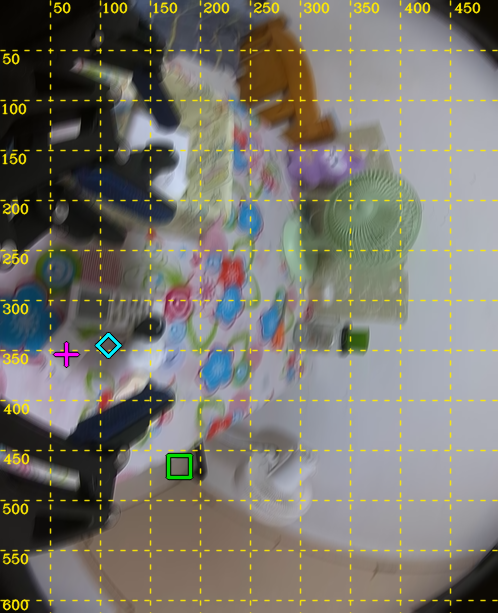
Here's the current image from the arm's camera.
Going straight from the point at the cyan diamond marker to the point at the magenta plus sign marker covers 6.2 centimetres.
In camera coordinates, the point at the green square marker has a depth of 115.1 centimetres.
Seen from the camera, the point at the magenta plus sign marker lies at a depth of 19.0 centimetres.
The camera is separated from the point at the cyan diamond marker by 24.8 centimetres.
